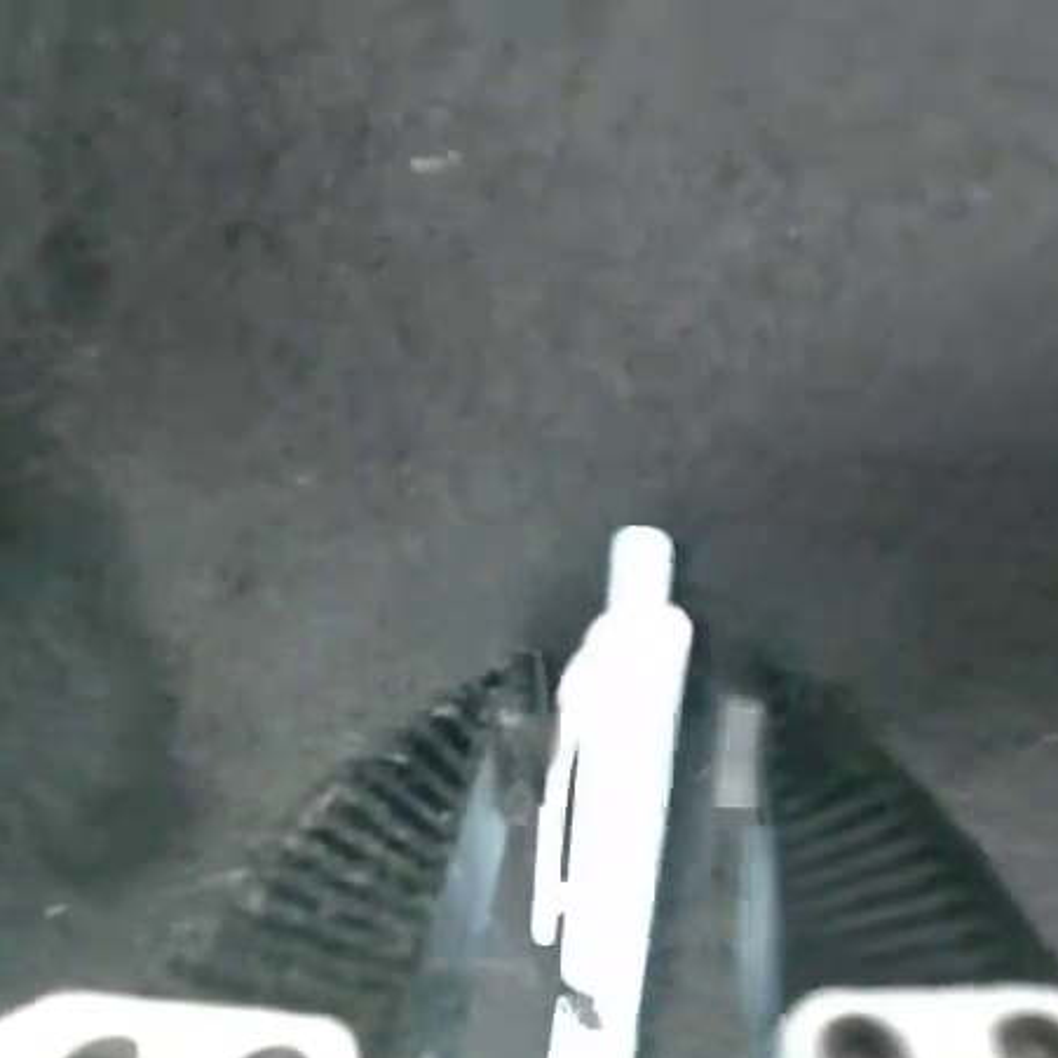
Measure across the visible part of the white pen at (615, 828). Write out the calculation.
Physical size ≈ 1.6 cm
Edges: (537, 817), (665, 835)
Size in pixels = √((665 − 537)² + (835 − 817)²) = 129 px
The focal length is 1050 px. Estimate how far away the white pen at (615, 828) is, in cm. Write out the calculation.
Distance = focal length × physical size / size in pixels = 1050 × 1.6 / 129 = 13.0 cm
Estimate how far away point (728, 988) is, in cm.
14.6
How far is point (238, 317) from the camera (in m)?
0.100
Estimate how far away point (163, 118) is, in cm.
9.1
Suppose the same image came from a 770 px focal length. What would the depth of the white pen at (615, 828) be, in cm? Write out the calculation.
Distance = focal length × physical size / size in pixels = 770 × 1.6 / 129 = 9.6 cm
